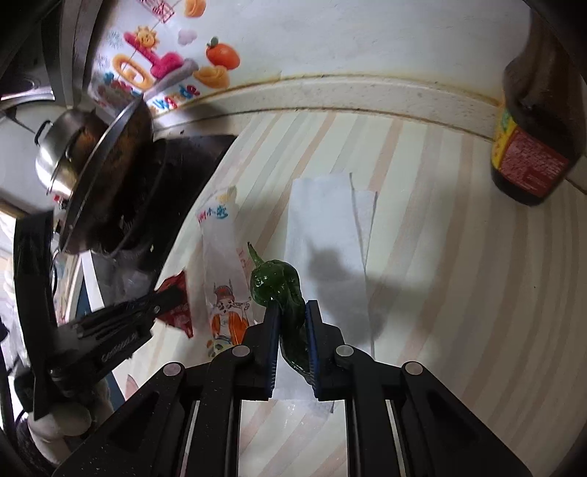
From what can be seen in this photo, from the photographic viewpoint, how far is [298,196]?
0.244 m

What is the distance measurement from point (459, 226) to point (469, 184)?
2.06 inches

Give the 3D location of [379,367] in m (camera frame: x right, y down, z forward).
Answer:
(0.031, 0.042, 0.068)

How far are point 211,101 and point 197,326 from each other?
38.4 cm

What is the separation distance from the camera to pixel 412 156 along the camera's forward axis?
20.5 centimetres

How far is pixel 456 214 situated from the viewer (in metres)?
0.170

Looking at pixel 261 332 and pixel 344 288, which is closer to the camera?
pixel 261 332

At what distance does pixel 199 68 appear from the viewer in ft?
0.826

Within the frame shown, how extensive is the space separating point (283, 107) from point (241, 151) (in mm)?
92

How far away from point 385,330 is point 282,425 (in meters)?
0.133

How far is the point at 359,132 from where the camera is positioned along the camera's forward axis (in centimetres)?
24.3

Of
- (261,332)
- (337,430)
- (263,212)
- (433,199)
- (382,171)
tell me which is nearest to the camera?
(261,332)

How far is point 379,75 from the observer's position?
16.9cm

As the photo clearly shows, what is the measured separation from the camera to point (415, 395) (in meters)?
0.050

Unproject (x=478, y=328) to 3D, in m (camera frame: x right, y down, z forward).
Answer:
(0.157, 0.067, 0.132)

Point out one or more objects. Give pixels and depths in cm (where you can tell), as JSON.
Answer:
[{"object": "green pepper", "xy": [279, 290], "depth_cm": 12.6}, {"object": "sauce bottle", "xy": [532, 147]}]

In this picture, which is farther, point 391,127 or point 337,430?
point 391,127

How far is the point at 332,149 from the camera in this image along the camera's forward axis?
0.821 feet
